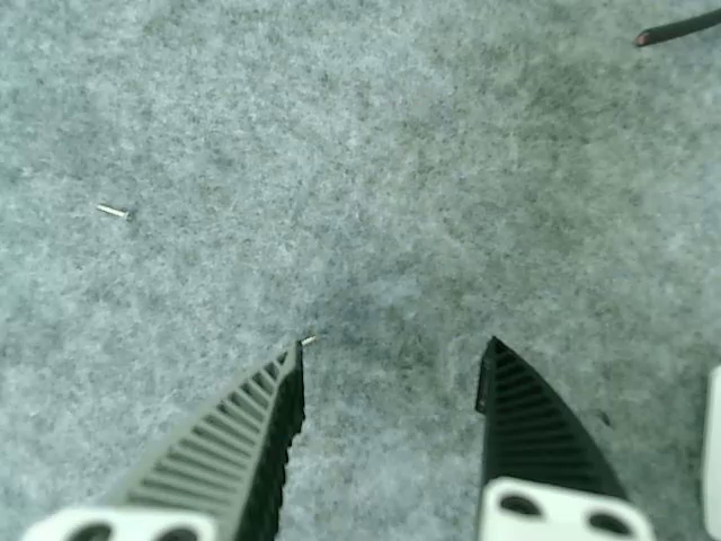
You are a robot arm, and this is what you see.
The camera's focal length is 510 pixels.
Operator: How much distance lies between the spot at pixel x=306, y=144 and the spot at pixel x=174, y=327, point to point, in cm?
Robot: I get 5.4 centimeters.
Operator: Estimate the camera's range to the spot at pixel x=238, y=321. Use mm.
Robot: Approximately 124 millimeters.
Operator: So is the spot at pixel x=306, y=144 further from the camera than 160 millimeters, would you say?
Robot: no
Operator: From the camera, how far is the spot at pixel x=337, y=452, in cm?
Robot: 12.6 centimeters or so.
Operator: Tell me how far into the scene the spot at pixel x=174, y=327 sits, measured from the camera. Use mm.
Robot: It's 123 millimeters away.
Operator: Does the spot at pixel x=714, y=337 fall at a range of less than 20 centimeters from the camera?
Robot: yes
